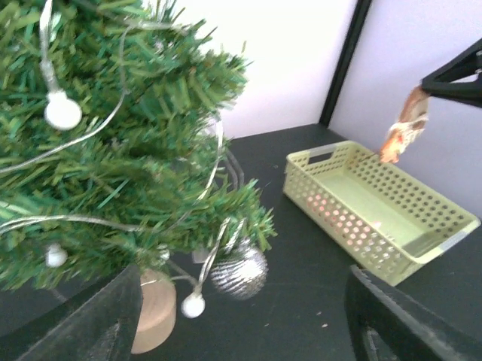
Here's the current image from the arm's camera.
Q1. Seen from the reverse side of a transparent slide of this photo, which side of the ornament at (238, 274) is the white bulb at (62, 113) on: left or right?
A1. Right

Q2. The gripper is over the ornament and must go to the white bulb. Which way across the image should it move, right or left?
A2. Left

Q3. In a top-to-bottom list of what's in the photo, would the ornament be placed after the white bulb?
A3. Yes

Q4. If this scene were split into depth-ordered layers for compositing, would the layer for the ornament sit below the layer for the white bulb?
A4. Yes

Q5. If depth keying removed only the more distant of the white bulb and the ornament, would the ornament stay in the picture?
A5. No

